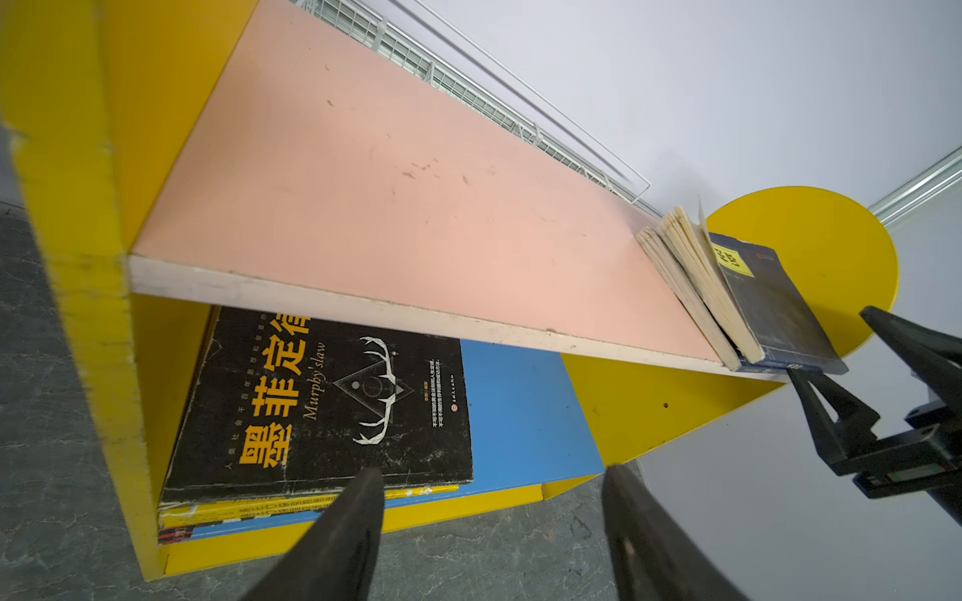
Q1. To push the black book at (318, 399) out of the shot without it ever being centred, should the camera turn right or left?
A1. right

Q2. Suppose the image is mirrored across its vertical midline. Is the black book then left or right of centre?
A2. right

